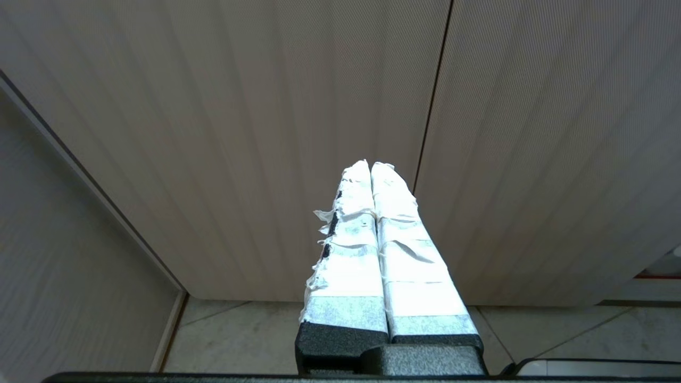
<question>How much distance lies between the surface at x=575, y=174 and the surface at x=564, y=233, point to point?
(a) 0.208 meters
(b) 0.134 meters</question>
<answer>b</answer>
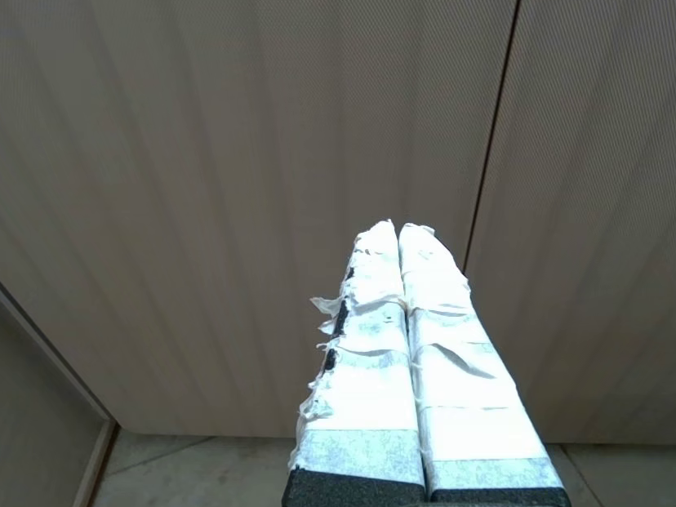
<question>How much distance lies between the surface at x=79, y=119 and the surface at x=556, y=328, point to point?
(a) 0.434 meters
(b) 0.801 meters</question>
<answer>a</answer>
